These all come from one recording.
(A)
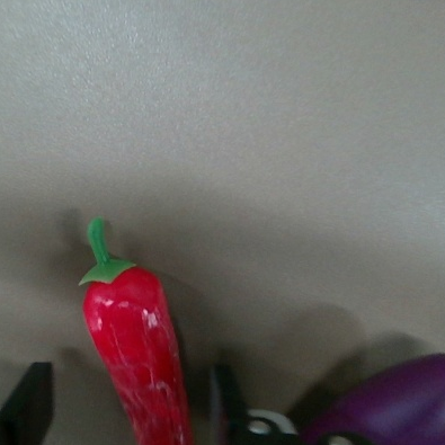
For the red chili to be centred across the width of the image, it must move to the right.
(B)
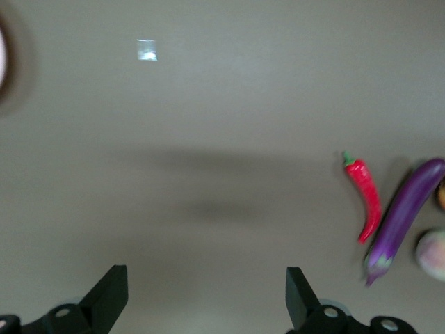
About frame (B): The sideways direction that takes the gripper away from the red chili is left.
